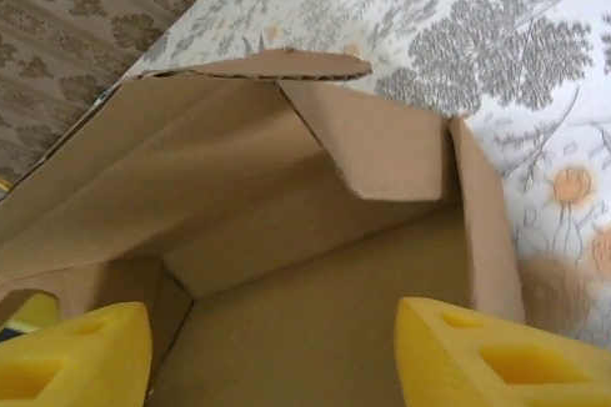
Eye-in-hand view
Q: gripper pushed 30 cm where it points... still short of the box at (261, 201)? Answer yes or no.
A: No
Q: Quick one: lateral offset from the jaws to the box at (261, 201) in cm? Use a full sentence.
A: The TCP must translate sideways to align with the box at (261, 201), by 0.3 cm left.
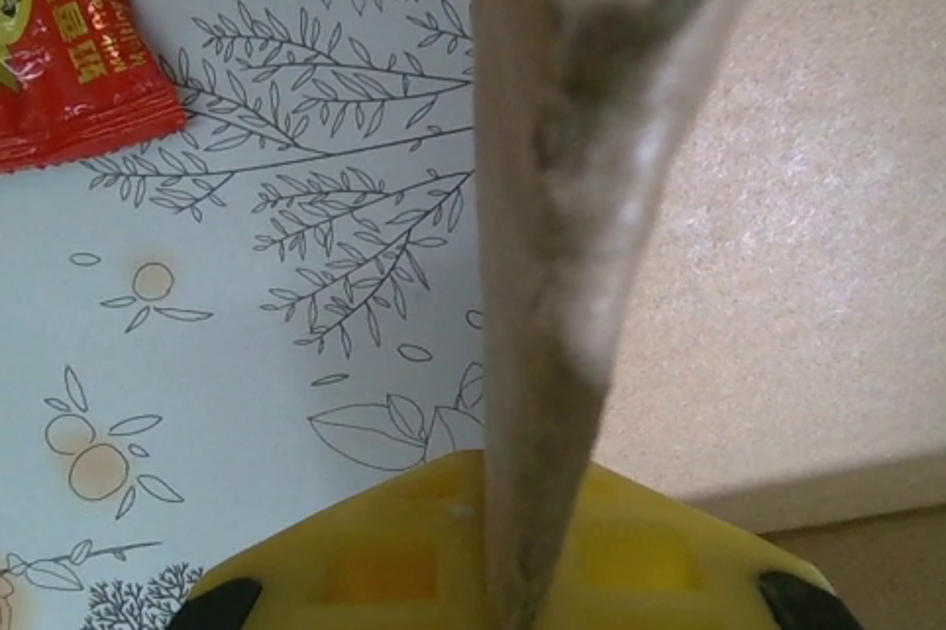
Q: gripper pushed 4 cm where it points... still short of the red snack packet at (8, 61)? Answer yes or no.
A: Yes
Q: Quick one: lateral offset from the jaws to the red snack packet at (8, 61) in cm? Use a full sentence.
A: The TCP must translate sideways to align with the red snack packet at (8, 61), by 9.8 cm left.
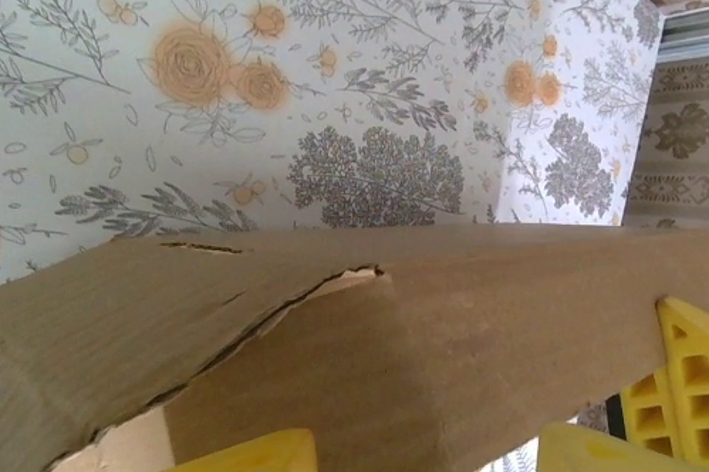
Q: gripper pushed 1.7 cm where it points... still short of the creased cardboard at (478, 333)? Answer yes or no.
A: Yes
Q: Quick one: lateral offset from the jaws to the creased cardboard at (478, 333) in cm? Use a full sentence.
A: The TCP must translate sideways to align with the creased cardboard at (478, 333), by 1.2 cm right.
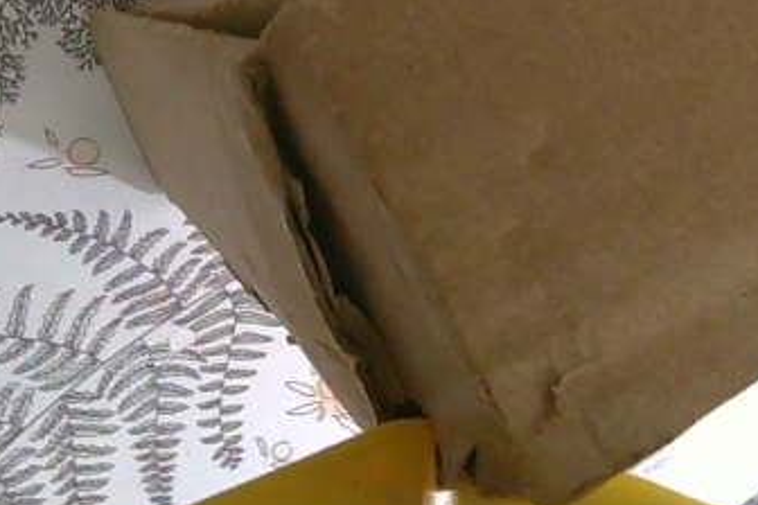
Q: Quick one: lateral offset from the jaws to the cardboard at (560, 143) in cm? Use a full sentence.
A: The TCP must translate sideways to align with the cardboard at (560, 143), by 1.1 cm right.
